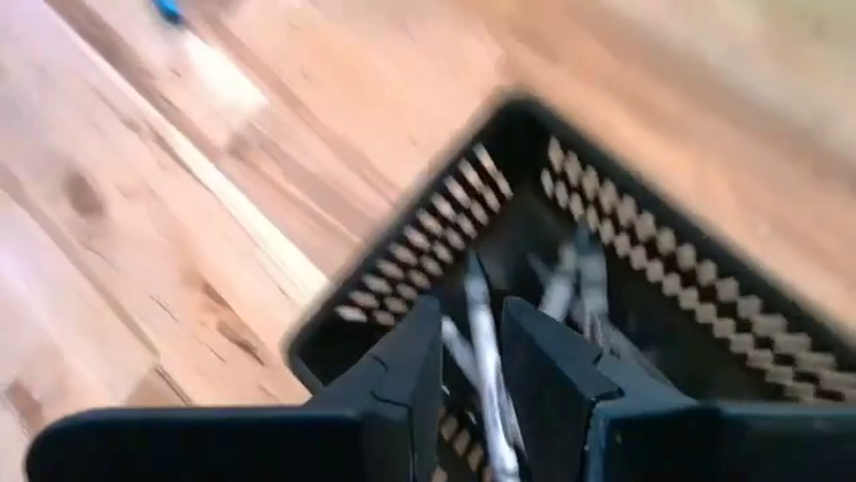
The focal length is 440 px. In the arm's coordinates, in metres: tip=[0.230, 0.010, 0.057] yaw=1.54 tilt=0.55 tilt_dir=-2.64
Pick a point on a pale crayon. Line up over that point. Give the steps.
Pale crayon: pixel (484, 362)
Where the gripper would land: (514, 304)
Gap right in the image ≈ -0.008 m
Gap up in the image ≈ -0.020 m
Image right, in the arm's axes = (cos(yaw), sin(yaw)) = (cos(1.54), sin(1.54)) = (0.031, 1.000)
Image up, in the arm's axes = (-sin(yaw), cos(yaw)) = (-1.000, 0.031)
Move = gap right × image right + gap up × image up = -0.008 × (0.031, 1.000) + (-0.020) × (-1.000, 0.031) = (0.020, -0.009) m
New position = tip + move = (0.230, 0.010) + (0.020, -0.009) = (0.250, 0.001) m
Length of the move = √(0.020² + (-0.009)²) = 0.022 m
Already lined up (within 0.02 m)? 0.022 ≥ 0.02, so no
